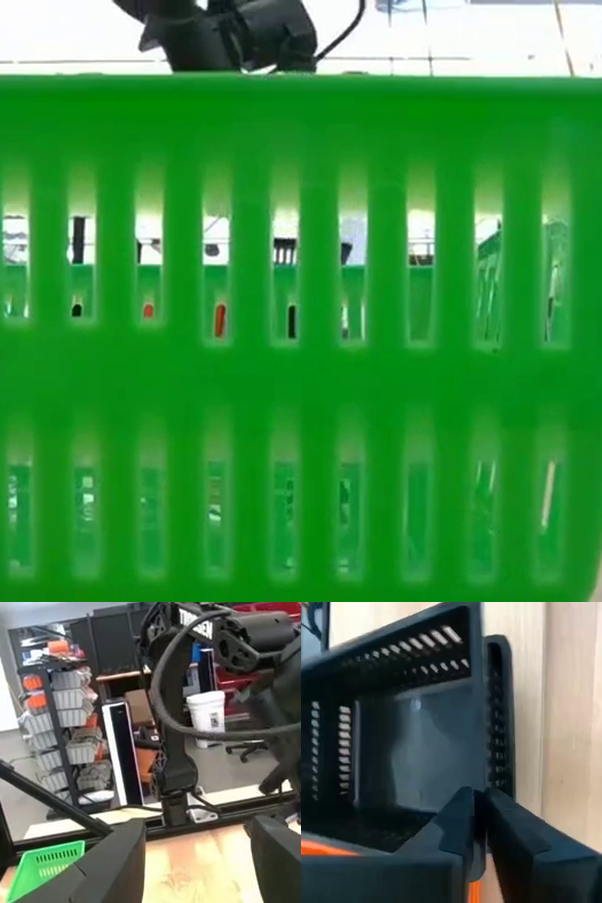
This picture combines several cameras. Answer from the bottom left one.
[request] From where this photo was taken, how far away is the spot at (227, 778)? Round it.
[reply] ~314 centimetres.
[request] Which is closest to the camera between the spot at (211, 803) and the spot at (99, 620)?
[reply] The spot at (211, 803).
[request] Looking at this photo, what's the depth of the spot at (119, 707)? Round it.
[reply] ~249 centimetres.
